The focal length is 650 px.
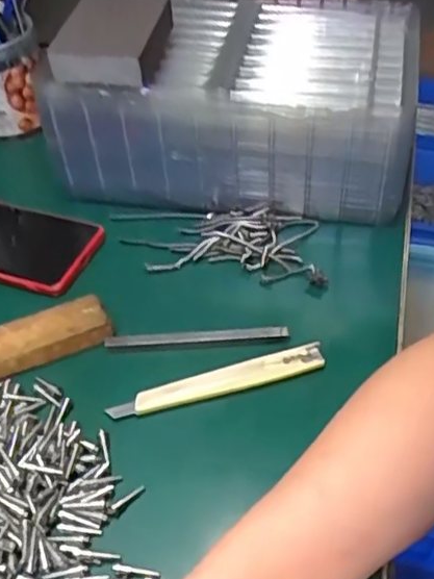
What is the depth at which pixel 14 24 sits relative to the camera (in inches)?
22.99

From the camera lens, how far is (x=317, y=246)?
511 mm

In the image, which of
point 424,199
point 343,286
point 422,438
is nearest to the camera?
point 422,438

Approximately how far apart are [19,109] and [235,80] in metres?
0.221

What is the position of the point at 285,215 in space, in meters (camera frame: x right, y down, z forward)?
(0.055, -0.059, 0.528)

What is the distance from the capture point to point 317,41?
519 millimetres

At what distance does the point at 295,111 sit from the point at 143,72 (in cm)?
10.7

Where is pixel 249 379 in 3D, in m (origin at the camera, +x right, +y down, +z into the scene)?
(0.021, 0.058, 0.415)

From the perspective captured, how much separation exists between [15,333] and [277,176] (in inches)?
8.75

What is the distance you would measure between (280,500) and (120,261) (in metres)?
0.274

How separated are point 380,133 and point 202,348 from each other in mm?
192

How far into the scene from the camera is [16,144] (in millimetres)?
611

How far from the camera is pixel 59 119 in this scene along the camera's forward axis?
1.629 ft

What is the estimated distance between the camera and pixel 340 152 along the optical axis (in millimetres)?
469

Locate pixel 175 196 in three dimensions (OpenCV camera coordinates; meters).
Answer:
(-0.033, -0.074, 0.529)

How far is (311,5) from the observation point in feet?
1.799

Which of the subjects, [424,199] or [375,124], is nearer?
[375,124]

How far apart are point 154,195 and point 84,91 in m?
0.096

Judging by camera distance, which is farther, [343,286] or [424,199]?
[424,199]

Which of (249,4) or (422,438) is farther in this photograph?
(249,4)

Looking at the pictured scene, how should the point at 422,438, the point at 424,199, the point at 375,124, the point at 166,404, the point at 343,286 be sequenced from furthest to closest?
the point at 424,199 → the point at 343,286 → the point at 375,124 → the point at 166,404 → the point at 422,438

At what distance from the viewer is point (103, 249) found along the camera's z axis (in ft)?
1.718

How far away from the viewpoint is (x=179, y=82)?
47.8cm
